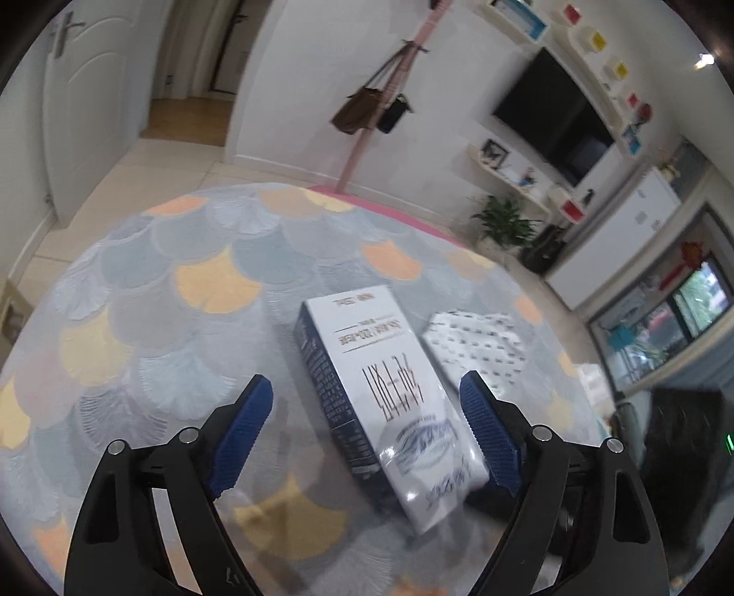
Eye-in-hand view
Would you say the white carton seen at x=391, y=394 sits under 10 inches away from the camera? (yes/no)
Yes.
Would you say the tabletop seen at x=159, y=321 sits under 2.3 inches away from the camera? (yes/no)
No.
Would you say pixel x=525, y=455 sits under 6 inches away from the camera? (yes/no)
Yes.
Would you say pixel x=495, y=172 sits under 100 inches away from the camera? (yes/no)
Yes.
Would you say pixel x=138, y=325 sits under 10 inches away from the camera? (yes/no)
Yes.
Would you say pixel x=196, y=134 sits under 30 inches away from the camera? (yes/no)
No.
